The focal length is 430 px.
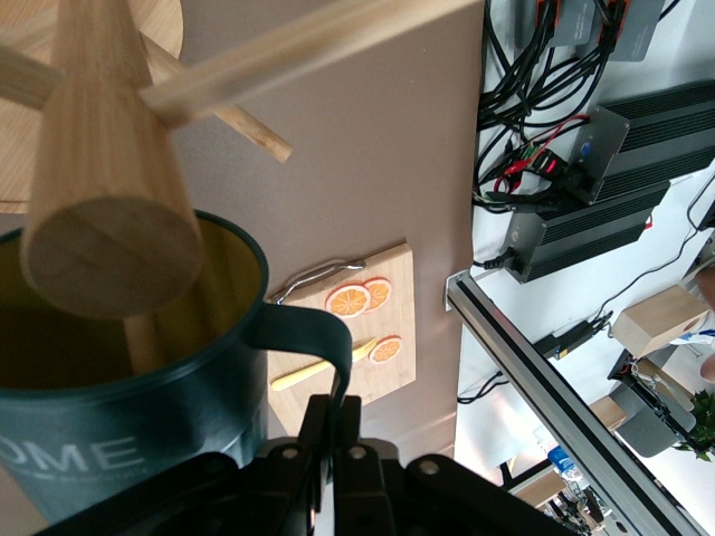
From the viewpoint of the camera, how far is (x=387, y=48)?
1.204 ft

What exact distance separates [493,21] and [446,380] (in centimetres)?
65.4

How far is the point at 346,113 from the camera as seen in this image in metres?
0.391

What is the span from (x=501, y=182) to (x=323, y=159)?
257 millimetres

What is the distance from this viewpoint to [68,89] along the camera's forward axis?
90mm

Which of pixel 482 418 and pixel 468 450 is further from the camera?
pixel 468 450

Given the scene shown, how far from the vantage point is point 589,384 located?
1.413 m

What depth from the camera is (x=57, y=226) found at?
2.39 inches

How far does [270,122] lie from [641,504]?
0.504m

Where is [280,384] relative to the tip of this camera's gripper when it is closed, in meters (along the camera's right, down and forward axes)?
(-0.098, 0.090, 0.423)

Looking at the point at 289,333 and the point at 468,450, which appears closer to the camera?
the point at 289,333

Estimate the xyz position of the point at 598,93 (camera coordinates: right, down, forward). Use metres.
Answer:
(0.291, -0.221, 0.527)

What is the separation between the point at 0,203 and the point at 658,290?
1307 mm

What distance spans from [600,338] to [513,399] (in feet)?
0.930

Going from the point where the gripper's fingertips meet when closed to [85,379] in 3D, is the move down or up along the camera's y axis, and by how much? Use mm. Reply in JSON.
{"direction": "up", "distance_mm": 26}

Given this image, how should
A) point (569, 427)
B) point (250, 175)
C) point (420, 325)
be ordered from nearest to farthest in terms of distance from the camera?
1. point (250, 175)
2. point (569, 427)
3. point (420, 325)

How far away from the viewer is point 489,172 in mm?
526

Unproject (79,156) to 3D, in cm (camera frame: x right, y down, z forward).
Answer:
(-4.5, -1.8, 6.8)

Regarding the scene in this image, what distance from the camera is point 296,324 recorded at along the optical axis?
0.406 feet

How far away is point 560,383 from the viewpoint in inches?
20.26

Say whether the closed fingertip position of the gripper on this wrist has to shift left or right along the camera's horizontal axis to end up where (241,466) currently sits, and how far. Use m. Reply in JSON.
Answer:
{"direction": "left", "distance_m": 0.025}

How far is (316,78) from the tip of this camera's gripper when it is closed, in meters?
0.297

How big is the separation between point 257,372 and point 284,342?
1.4cm

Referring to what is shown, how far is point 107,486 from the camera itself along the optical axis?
0.327 ft

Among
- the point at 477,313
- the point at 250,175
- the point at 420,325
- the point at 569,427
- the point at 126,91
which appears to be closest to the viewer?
the point at 126,91

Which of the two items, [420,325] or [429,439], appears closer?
[420,325]

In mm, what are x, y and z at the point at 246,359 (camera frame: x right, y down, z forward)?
(-30, 23, 113)
